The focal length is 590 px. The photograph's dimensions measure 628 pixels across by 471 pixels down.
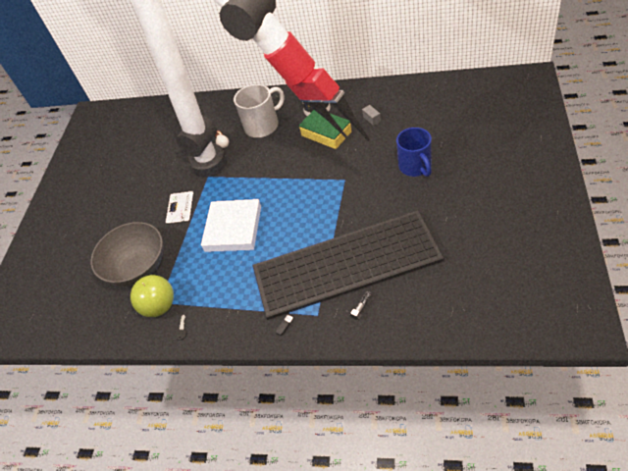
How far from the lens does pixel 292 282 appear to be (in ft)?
3.777

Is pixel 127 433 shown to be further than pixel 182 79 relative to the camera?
Yes

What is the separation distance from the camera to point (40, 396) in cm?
192.7

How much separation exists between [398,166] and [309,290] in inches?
14.49

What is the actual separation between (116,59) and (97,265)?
0.680m

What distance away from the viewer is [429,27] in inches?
57.85

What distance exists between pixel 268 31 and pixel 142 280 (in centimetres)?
52.6

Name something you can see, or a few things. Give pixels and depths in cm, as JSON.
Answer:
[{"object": "sponge", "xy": [324, 130], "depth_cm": 137.4}, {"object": "bowl", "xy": [128, 254], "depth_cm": 128.1}, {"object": "block", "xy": [371, 115], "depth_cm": 139.3}, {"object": "mug", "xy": [414, 158], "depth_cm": 124.3}]

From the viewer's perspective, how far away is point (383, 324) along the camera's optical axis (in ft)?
3.553

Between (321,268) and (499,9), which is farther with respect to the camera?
(499,9)

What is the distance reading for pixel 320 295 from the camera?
112.5 cm

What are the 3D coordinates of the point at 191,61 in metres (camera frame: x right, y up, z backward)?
(-0.332, 0.474, -1.609)

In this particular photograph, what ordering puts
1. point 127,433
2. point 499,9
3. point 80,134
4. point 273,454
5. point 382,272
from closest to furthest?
point 382,272 < point 499,9 < point 80,134 < point 273,454 < point 127,433

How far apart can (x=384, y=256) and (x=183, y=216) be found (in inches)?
18.59

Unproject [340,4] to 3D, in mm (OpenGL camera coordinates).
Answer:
(66, 562, -1437)

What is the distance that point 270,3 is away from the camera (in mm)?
938

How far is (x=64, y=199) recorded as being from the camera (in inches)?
56.35

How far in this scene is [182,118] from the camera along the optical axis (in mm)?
1268
